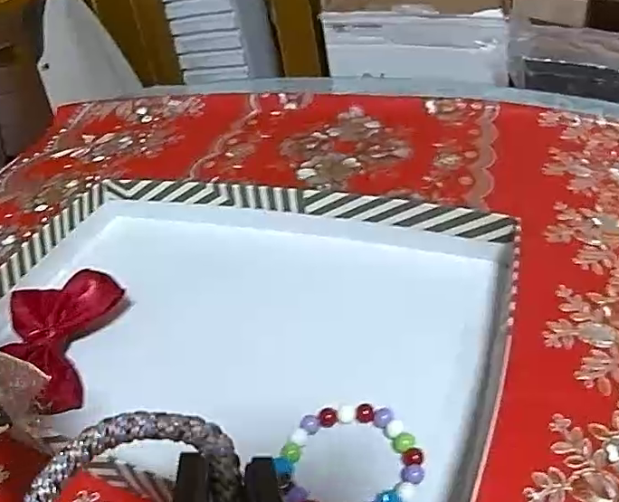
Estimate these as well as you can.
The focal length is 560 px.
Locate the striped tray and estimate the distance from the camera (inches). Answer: (297, 201), 15.3 inches
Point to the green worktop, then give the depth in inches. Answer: This photo doesn't show any green worktop.
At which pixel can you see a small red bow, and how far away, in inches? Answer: (52, 344), 12.3 inches
